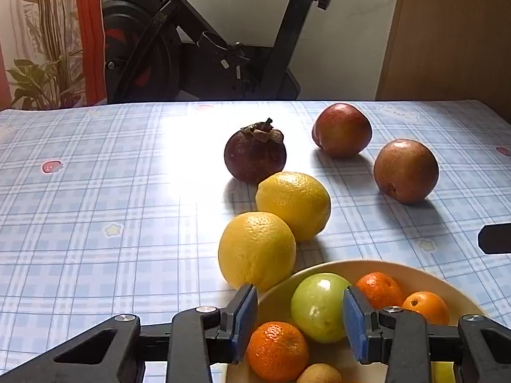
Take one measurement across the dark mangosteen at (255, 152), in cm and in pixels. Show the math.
Real size: about 6.2 cm
Endpoints: (227, 169), (283, 136)
Apparent size = sqrt((283 - 227)^2 + (169 - 136)^2) = 65 px
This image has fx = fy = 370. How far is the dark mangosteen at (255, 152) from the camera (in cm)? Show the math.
Distance = focal length * real size / apparent size = 370 * 6.2 / 65 = 35.3 cm
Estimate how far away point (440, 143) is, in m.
0.490
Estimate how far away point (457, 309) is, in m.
0.248
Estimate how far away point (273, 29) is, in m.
1.261
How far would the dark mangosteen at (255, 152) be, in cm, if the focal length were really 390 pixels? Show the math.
Distance = focal length * real size / apparent size = 390 * 6.2 / 65 = 37.2 cm
